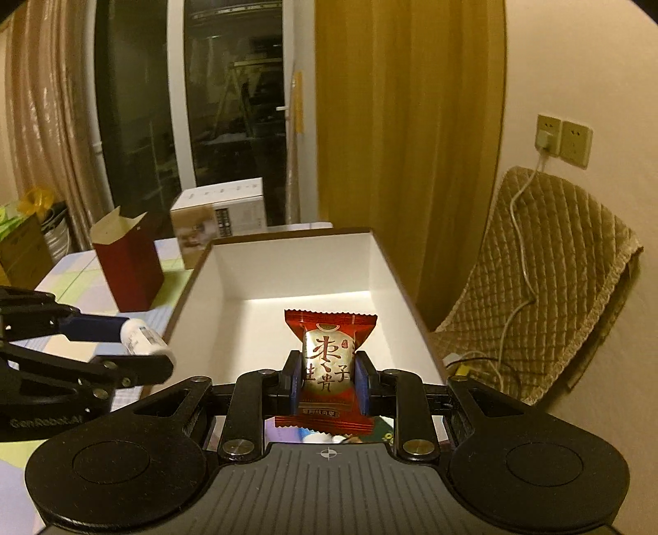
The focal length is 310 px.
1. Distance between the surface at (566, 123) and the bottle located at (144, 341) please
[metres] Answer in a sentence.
The straight-line distance between the surface at (566, 123) and the bottle located at (144, 341) is 0.778 metres.
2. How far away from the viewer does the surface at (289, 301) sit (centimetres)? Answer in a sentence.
Along the camera's viewing axis, the surface at (289, 301) is 49.0 centimetres out.
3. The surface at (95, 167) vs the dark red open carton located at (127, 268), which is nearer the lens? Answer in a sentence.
Of the surface at (95, 167) and the dark red open carton located at (127, 268), the lower depth value goes to the dark red open carton located at (127, 268).
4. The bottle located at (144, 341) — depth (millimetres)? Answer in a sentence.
Looking through the camera, the bottle located at (144, 341) is about 163 millimetres away.
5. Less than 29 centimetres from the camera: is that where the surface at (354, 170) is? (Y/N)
N.
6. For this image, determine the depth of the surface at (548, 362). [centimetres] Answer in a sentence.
The surface at (548, 362) has a depth from the camera of 49.0 centimetres.
